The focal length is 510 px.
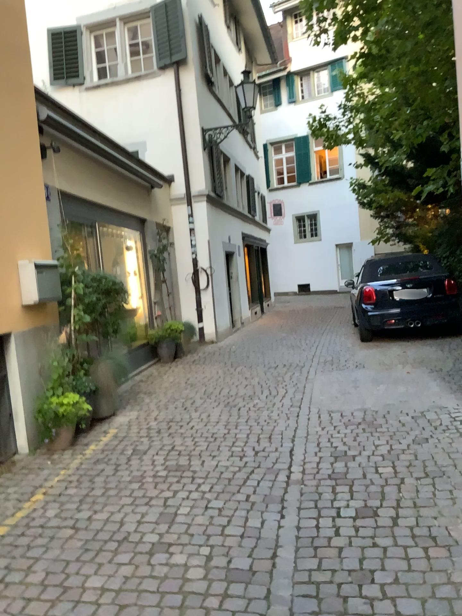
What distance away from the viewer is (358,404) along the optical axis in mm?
4871

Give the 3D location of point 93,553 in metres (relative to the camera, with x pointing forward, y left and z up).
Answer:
(2.58, 0.68, -1.26)

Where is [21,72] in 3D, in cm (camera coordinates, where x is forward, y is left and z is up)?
(439, 178, 195)

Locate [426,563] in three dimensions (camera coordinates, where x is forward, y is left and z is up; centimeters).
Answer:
(227, -86, -115)

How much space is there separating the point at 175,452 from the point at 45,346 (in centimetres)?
146

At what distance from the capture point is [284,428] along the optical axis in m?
4.40

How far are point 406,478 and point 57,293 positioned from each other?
320 centimetres

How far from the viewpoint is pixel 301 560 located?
2377 millimetres

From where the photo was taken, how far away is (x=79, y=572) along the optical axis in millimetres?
2418

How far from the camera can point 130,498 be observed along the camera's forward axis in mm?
3193

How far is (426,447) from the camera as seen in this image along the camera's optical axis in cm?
359

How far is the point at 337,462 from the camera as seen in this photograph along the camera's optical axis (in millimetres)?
3520

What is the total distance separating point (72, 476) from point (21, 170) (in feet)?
8.26

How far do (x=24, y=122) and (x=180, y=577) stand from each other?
148 inches

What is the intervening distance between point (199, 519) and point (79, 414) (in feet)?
6.10

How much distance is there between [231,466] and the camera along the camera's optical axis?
11.8 feet

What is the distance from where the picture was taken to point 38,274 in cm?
436
